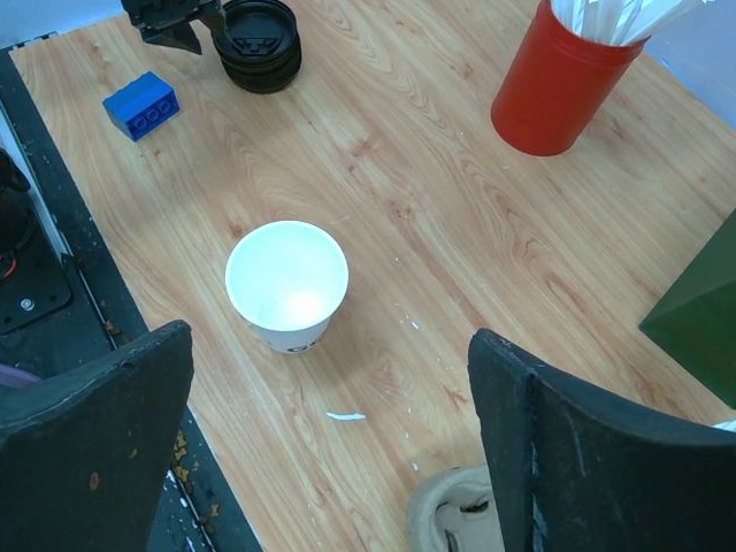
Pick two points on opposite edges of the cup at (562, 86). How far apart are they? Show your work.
Physical size ≈ 9.8 cm
Edges: (511, 62), (600, 104)
Apparent size = √((600 − 511)² + (104 − 62)²) = 98 px
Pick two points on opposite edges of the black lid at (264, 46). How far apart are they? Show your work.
Physical size ≈ 8.9 cm
Edges: (215, 46), (299, 46)
Apparent size = 299 − 215 = 84 px
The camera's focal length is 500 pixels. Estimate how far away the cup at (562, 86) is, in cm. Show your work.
Distance from the camera = focal length × physical size ÷ apparent size = 500 × 9.8 ÷ 98 = 50.0 cm
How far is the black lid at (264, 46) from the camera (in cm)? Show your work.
Distance from the camera = focal length × physical size ÷ apparent size = 500 × 8.9 ÷ 84 = 53.0 cm
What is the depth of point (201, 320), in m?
0.46
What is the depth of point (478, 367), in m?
0.13
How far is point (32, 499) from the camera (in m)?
0.07
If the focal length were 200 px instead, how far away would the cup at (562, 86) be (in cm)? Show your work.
Distance from the camera = focal length × physical size ÷ apparent size = 200 × 9.8 ÷ 98 = 20.0 cm
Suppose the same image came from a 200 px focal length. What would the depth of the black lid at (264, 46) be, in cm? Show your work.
Distance from the camera = focal length × physical size ÷ apparent size = 200 × 8.9 ÷ 84 = 21.2 cm
